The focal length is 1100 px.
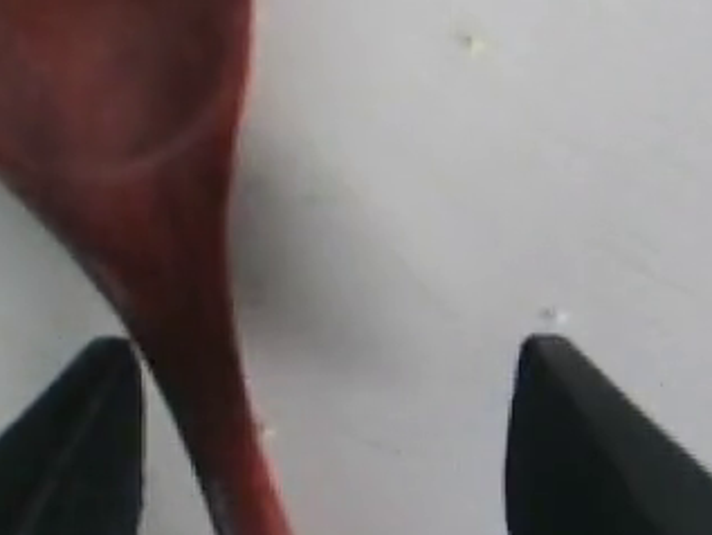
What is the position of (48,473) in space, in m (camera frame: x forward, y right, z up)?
(0.089, -0.024, -0.016)

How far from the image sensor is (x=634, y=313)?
0.440ft

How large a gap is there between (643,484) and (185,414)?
0.188 ft

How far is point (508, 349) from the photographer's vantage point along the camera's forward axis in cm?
13.6

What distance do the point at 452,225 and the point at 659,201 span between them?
0.078 ft

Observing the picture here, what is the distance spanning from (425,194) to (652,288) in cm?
2.9

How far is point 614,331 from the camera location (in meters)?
0.14

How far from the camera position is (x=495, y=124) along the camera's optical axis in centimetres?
12.7

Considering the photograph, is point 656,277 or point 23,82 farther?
point 656,277

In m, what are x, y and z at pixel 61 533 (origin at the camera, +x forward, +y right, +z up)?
(0.091, -0.023, -0.021)

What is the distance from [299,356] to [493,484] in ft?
0.10

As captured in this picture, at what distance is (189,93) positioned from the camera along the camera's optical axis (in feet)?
0.38

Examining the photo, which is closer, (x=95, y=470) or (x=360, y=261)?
(x=95, y=470)

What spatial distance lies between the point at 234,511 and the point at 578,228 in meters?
0.05

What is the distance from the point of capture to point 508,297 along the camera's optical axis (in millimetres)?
134

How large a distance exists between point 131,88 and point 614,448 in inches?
2.29

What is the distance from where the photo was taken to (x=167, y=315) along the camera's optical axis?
0.408 ft

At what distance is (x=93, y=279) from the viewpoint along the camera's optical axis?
12.2 cm

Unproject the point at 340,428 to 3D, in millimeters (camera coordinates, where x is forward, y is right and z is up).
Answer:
(141, -2, -20)

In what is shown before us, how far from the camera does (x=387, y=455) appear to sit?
14.2cm
